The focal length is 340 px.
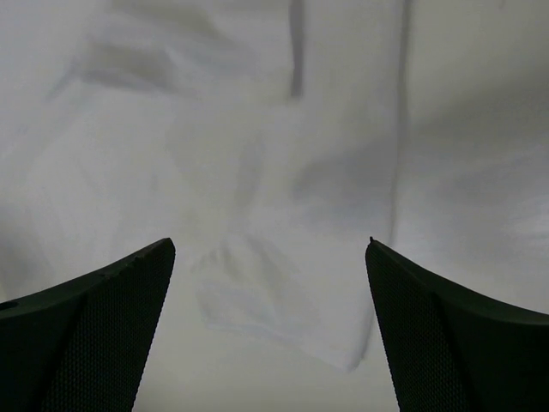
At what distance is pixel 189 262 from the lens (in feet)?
0.999

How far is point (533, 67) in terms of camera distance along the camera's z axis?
0.167 metres

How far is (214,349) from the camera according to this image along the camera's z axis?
1.078 feet

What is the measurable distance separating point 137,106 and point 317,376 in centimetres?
27.1

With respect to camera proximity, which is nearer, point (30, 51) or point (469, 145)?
point (469, 145)

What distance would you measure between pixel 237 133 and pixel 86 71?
5.97 inches

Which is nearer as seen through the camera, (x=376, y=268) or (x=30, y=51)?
(x=376, y=268)

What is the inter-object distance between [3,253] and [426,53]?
20.78 inches

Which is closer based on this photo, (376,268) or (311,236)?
(376,268)

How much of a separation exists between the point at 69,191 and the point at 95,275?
0.956 ft

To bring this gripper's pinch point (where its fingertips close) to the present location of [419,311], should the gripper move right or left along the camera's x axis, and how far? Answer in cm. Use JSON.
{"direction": "right", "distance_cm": 4.3}

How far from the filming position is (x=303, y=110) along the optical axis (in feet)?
0.723

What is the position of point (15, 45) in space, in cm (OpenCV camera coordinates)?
(-24.4, -14.5, 30.6)

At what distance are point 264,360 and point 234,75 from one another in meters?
0.245

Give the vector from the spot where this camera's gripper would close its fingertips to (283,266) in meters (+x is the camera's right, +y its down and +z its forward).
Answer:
(0.007, 0.030, 0.116)

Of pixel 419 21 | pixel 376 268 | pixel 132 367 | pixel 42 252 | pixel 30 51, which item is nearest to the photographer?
pixel 132 367

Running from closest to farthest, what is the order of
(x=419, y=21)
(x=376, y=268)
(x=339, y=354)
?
(x=376, y=268), (x=419, y=21), (x=339, y=354)

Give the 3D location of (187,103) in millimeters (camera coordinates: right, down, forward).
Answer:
(-71, -75, 253)

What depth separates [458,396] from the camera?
73 mm

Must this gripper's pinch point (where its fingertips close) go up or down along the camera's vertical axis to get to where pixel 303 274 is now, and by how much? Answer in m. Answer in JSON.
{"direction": "down", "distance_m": 0.035}

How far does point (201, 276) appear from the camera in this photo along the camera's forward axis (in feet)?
0.997

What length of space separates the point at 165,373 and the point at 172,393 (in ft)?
0.091

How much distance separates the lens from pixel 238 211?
265 millimetres

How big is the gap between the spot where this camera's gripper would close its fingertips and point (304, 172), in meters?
0.096

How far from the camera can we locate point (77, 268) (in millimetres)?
377

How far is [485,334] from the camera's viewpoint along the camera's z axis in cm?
6.2

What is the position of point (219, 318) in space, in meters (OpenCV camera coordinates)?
(-0.059, 0.106, 0.312)
